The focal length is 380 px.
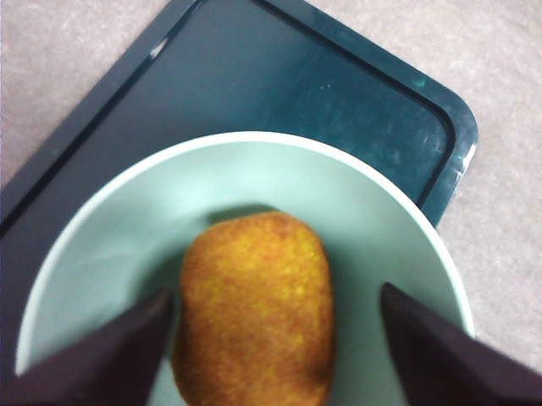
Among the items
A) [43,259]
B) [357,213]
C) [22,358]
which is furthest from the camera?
[43,259]

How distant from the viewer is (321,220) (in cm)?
14.5

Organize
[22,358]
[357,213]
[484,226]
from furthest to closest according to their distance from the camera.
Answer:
[484,226]
[357,213]
[22,358]

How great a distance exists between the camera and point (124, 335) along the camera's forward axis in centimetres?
9.1

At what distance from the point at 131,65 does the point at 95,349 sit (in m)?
0.14

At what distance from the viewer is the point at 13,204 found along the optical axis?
161 mm

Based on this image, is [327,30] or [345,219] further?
[327,30]

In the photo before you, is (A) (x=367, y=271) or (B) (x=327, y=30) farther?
(B) (x=327, y=30)

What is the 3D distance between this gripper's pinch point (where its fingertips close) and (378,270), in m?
0.04

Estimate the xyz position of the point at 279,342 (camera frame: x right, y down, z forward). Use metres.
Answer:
(0.000, 0.040, 0.110)

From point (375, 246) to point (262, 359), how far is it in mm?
53

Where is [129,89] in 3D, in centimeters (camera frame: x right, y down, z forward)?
(-6.9, -5.4, 18.1)

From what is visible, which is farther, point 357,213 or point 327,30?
point 327,30

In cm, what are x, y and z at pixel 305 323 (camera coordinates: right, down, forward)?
(0.8, 3.6, 11.4)

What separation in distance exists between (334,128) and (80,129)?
115 mm

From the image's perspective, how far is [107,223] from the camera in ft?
0.38

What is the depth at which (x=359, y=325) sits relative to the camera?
144 mm

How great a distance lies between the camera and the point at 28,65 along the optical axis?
0.18 metres

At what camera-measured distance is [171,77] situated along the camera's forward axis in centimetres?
18.5

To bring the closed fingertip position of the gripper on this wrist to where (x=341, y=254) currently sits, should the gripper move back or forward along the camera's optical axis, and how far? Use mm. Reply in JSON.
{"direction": "forward", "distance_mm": 23}

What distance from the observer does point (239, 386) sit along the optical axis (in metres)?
0.11

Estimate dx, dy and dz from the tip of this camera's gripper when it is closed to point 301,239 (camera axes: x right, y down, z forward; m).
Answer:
(0.007, -0.018, 0.002)

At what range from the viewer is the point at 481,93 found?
201 millimetres

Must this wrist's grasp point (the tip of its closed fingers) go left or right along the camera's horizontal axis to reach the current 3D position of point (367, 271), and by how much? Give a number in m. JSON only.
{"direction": "right", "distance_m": 0.031}

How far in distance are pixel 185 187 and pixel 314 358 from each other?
0.227 ft

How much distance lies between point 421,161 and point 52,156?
16.7 centimetres

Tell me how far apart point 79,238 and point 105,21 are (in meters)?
0.13
